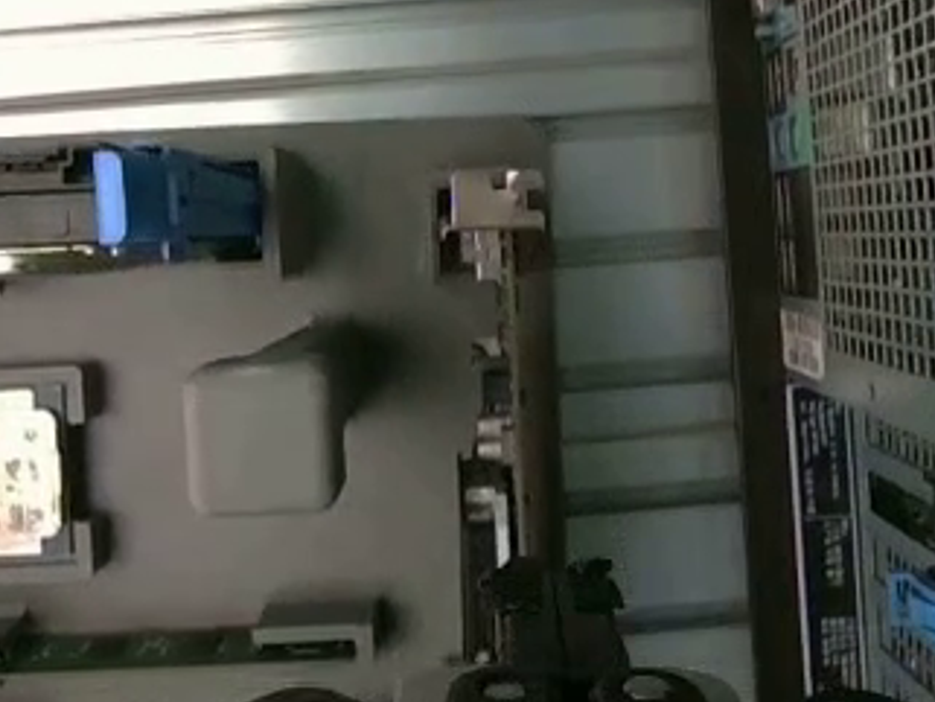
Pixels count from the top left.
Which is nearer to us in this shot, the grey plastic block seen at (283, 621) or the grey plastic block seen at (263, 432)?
The grey plastic block seen at (263, 432).

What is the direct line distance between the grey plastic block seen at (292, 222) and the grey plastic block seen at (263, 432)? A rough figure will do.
~0.13 meters.

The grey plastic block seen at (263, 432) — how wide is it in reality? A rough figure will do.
~0.03 meters.

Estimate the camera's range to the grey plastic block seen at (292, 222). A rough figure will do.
~0.34 meters.

